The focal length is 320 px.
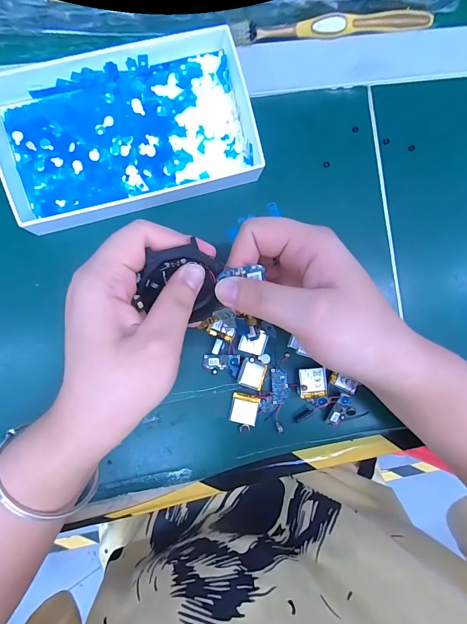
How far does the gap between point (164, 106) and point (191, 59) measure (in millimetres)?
40

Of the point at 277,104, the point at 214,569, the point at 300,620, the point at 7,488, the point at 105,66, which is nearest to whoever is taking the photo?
the point at 7,488

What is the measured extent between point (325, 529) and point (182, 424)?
0.128 metres

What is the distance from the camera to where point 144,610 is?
193 millimetres

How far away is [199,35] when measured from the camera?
0.239 m

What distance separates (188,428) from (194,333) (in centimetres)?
7.7

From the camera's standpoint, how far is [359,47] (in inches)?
10.76

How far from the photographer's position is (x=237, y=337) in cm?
25.1

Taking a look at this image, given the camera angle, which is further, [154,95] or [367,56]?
[367,56]

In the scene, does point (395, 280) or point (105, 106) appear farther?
point (395, 280)

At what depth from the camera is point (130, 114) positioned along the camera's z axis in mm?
243

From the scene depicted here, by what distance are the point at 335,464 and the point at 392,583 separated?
3.26 inches

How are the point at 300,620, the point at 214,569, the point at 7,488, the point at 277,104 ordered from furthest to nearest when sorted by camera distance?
1. the point at 277,104
2. the point at 214,569
3. the point at 300,620
4. the point at 7,488

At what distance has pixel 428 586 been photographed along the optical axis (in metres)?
0.177

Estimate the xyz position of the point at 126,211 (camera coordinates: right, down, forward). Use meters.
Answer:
(-0.080, -0.075, 0.241)

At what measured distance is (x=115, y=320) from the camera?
0.156 meters

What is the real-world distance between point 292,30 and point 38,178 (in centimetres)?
22.9

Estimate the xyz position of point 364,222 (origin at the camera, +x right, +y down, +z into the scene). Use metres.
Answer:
(0.111, -0.075, 0.278)

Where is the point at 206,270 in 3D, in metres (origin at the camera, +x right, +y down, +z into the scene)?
(-0.016, -0.023, 0.183)

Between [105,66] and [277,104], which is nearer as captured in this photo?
[105,66]

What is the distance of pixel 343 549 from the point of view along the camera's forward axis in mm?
210

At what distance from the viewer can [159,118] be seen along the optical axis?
24.5cm
